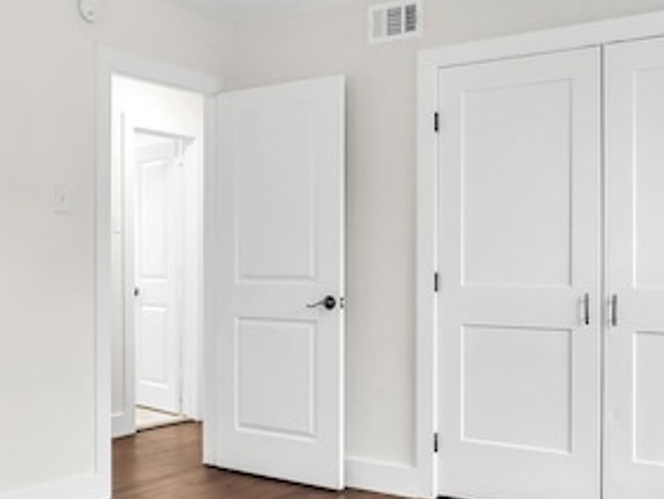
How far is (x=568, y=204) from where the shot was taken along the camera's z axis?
387 centimetres

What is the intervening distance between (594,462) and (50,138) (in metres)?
2.80

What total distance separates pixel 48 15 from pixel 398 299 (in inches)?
83.3

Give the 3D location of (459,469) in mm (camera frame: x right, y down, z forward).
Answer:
(607, 1054, 4122)

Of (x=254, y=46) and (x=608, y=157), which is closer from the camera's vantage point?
(x=608, y=157)

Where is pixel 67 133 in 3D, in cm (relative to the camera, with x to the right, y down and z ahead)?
(-122, -53, 397)

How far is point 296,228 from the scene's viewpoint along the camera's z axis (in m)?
4.56

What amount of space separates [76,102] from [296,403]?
6.12 ft

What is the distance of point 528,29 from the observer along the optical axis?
404cm

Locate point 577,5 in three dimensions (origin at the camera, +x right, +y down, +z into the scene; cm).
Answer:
(107, -106, 392)

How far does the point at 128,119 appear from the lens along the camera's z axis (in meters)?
6.23

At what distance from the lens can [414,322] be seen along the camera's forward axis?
4284 mm

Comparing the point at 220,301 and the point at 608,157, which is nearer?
the point at 608,157

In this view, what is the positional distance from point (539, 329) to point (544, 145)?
0.82 meters

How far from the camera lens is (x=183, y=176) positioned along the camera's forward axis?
21.7ft

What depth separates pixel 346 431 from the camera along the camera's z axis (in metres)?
4.46

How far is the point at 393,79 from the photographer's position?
4.40 metres

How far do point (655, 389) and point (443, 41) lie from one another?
1.88 metres

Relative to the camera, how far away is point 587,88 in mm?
3843

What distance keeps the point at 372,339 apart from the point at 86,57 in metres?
1.95
